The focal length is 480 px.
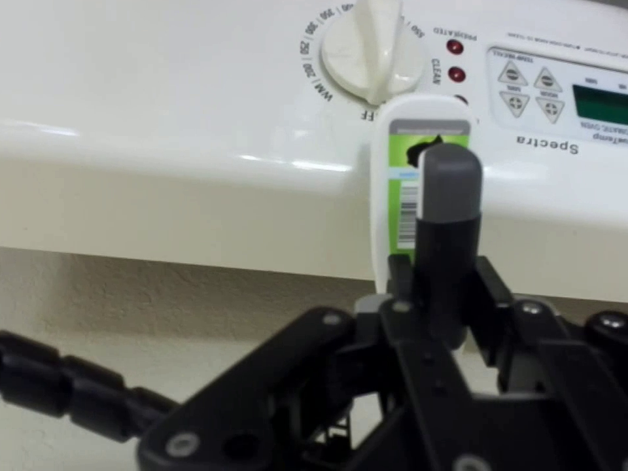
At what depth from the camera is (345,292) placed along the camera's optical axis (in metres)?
0.404

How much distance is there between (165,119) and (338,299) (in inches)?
9.19

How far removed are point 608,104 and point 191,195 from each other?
0.222 meters

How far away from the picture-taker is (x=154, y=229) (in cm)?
23.1

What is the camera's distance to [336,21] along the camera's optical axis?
0.739 feet

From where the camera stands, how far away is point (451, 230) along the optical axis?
0.470 ft

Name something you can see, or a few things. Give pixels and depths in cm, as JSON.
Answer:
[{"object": "brush", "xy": [396, 195], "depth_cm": 17.0}, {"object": "dial", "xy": [373, 55], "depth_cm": 21.0}]

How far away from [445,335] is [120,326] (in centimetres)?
28.7

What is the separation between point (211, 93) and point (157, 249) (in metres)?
0.081

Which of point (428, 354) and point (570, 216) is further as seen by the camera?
point (570, 216)

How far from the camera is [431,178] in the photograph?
0.457 feet

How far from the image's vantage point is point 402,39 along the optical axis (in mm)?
221

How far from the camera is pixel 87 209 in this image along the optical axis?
0.221m

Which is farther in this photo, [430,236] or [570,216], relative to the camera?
[570,216]

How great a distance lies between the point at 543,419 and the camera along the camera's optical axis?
8.7cm

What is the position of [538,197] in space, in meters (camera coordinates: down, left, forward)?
(-0.018, -0.106, 0.220)

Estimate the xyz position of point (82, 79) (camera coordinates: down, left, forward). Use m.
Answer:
(-0.065, 0.096, 0.207)
